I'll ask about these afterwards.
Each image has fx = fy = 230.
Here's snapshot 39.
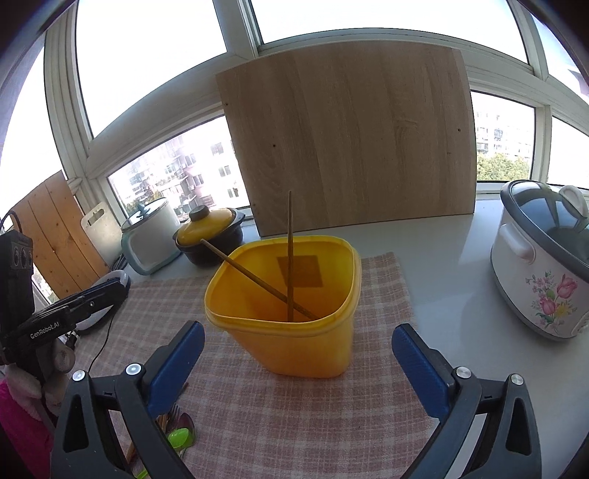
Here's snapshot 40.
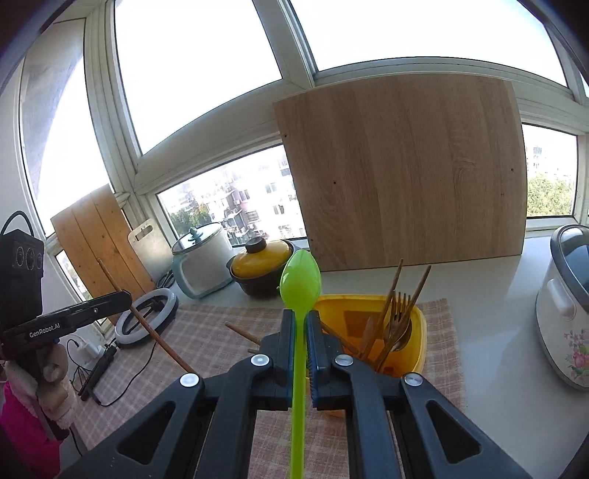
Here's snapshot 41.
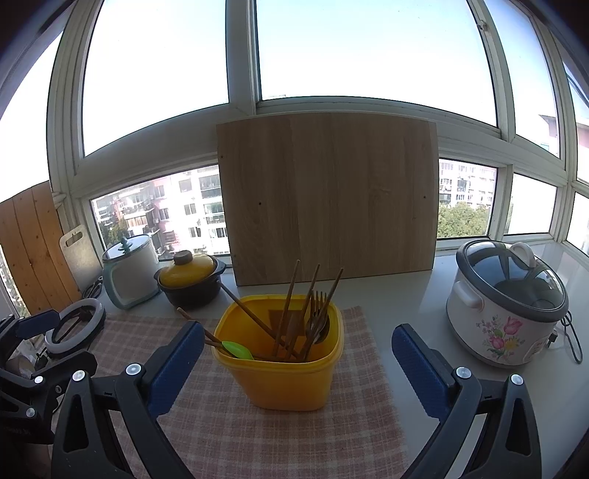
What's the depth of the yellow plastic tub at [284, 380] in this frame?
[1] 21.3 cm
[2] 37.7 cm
1
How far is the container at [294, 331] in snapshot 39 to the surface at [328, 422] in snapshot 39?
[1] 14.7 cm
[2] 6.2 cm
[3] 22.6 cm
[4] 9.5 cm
1
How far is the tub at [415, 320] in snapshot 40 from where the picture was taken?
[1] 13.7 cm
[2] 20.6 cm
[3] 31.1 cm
2
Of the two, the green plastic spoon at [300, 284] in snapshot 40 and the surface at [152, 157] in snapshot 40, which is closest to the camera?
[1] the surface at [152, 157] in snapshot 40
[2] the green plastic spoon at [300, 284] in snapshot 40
2
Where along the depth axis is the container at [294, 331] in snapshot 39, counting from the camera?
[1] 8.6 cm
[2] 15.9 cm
2
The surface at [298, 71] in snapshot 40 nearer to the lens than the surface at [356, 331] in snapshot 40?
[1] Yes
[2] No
2
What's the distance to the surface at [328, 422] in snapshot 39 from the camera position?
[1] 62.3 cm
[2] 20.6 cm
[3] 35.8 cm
2
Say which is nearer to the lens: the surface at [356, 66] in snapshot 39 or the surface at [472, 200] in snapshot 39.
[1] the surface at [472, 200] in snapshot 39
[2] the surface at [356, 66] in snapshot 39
2
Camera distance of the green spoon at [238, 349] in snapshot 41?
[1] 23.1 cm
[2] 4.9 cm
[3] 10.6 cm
1
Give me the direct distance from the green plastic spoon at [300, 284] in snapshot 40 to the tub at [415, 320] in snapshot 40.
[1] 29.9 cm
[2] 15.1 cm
2
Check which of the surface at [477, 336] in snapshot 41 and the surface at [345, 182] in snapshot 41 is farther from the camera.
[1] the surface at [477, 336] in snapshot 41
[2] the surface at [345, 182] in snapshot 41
2
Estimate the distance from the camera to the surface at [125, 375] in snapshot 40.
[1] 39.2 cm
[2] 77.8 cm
1
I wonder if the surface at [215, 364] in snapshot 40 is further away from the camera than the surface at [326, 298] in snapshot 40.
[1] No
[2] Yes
2
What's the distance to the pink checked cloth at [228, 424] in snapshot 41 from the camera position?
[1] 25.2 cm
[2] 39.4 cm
1
